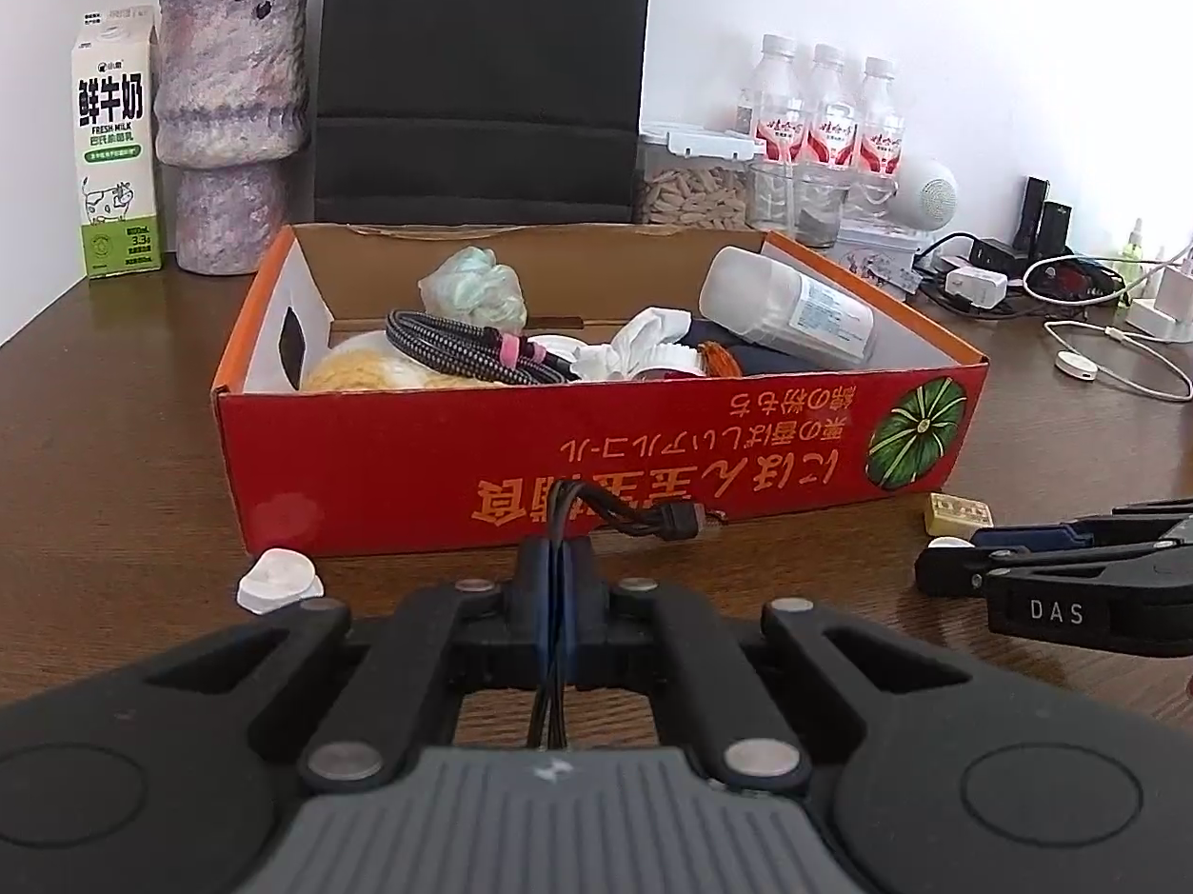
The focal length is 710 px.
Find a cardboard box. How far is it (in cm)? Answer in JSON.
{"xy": [421, 468], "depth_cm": 24.1}
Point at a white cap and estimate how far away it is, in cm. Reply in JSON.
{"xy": [284, 575], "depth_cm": 22.9}
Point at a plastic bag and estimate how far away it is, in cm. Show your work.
Pixel: (468, 288)
Edge pixels: (426, 276), (521, 295)
Size in pixels = √((521 - 426)² + (295 - 276)²) = 97 px
Physical size ≈ 5.7 cm
Distance = focal length · physical size / size in pixels = 710 · 5.7 / 97 = 41.7 cm
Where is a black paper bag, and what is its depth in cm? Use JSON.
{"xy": [485, 12], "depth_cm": 49.6}
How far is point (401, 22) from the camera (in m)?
0.489
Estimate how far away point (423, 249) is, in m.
0.437
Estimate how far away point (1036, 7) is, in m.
0.646
